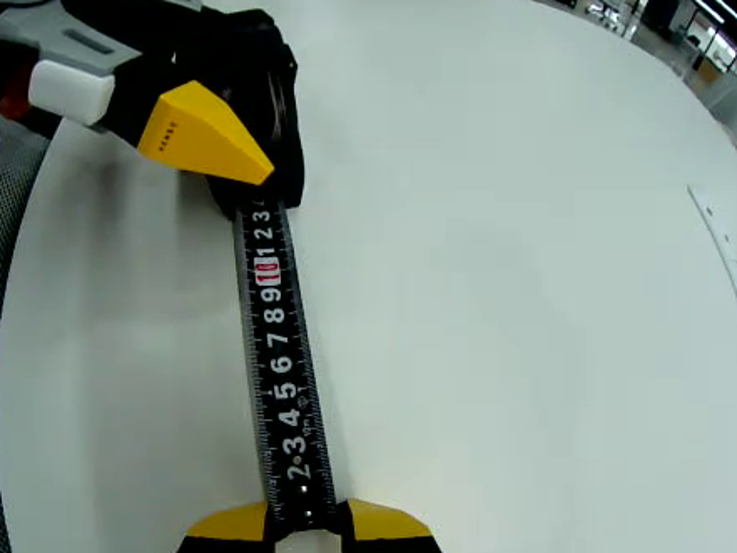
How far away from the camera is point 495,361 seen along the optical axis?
0.14 metres

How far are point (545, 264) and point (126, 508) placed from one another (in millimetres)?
232

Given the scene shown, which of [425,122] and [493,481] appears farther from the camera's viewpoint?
[425,122]

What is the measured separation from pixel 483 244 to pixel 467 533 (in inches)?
5.18

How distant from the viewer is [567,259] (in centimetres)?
17.4

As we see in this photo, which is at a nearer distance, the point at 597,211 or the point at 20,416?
the point at 20,416

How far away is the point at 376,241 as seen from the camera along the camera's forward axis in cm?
16.5

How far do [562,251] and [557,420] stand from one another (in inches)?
3.53

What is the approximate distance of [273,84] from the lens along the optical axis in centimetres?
12.5

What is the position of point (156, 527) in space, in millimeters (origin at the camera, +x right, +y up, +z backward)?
(-85, -101, -98)

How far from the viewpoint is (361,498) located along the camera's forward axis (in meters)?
0.12

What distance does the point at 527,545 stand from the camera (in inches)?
4.31

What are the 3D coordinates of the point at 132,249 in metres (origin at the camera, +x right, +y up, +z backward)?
(-0.120, 0.018, -0.154)

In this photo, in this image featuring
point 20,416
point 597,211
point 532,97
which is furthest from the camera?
point 532,97

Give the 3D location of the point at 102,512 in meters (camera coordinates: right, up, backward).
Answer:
(-0.114, -0.100, -0.095)

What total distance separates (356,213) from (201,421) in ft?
0.39

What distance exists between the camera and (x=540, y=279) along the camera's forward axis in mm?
166

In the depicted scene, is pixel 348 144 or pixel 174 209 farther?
pixel 348 144

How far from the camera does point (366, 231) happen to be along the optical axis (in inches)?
6.57

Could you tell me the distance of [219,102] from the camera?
11.1 cm

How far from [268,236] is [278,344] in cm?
4.8

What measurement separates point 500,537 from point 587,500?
0.05 m

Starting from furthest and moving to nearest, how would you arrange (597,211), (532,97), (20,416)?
1. (532,97)
2. (597,211)
3. (20,416)
